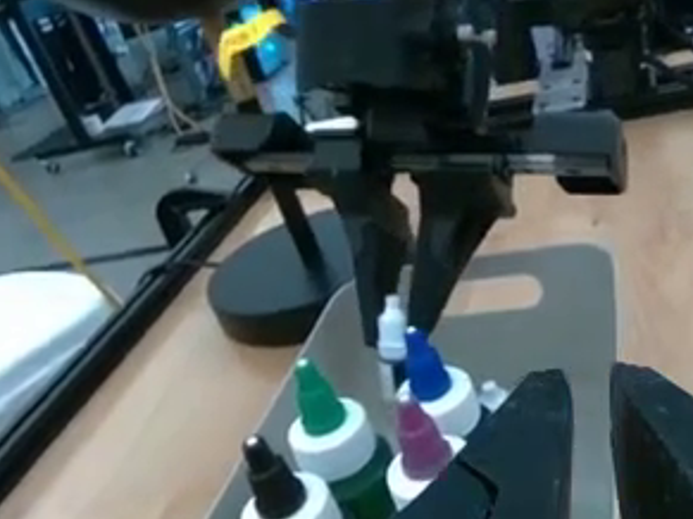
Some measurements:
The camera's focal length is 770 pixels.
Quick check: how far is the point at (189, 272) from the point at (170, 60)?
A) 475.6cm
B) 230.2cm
A
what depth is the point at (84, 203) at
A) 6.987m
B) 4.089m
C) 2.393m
B
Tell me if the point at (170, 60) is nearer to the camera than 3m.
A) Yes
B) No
B
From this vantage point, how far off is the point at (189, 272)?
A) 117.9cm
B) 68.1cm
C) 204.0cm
B
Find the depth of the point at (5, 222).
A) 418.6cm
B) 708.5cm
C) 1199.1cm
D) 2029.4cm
A
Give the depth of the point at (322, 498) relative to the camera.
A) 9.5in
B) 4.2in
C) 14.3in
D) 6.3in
A
